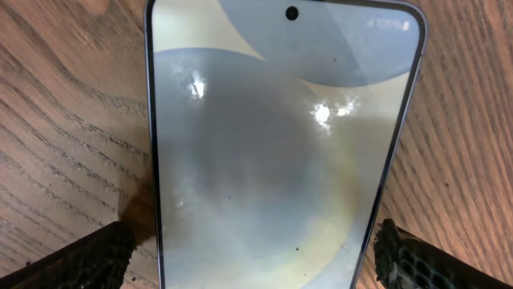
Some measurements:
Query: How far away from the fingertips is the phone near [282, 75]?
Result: about 5.8 cm
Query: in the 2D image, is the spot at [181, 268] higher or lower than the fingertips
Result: lower
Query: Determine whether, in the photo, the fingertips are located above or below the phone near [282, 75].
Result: below
